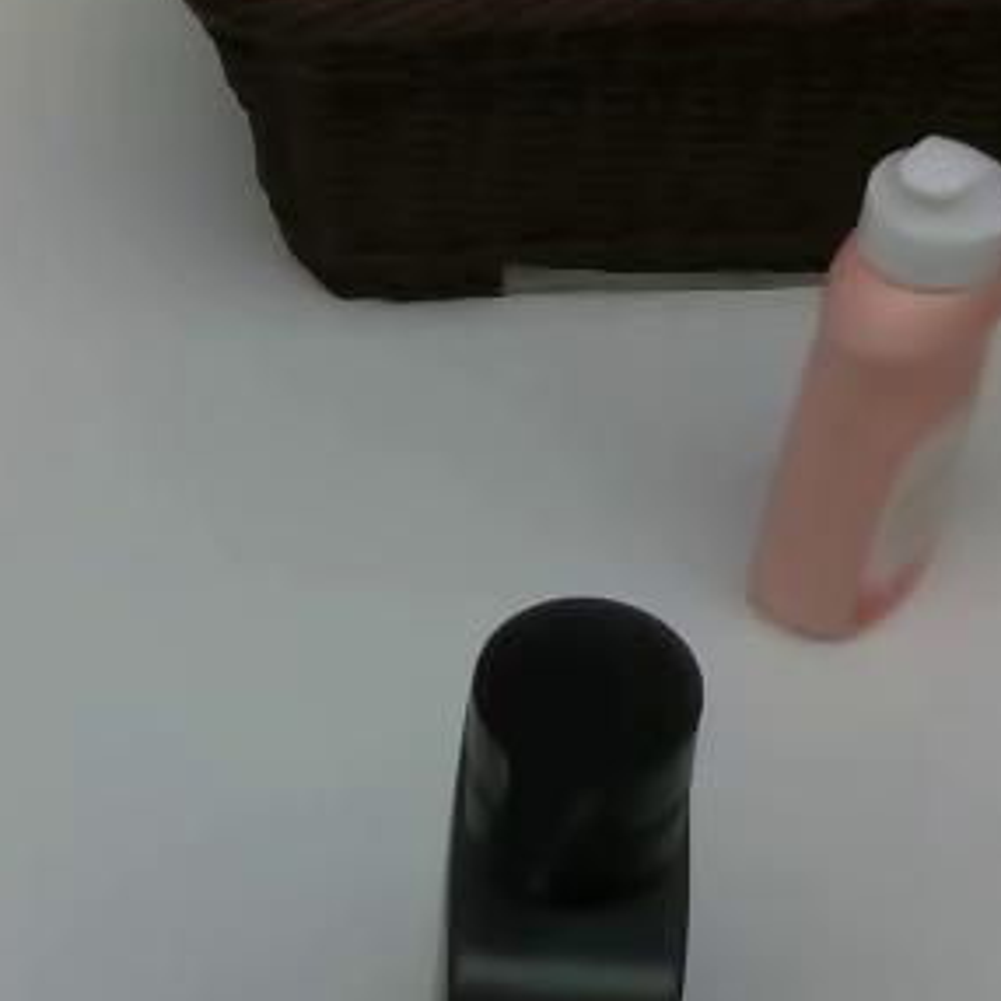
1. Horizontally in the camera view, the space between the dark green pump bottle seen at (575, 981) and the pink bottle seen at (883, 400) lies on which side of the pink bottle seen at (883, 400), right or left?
Left.
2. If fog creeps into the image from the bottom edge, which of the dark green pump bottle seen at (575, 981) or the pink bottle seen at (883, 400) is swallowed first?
The dark green pump bottle.
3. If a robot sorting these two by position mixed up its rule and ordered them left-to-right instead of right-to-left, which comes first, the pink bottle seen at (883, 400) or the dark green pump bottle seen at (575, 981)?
The dark green pump bottle.
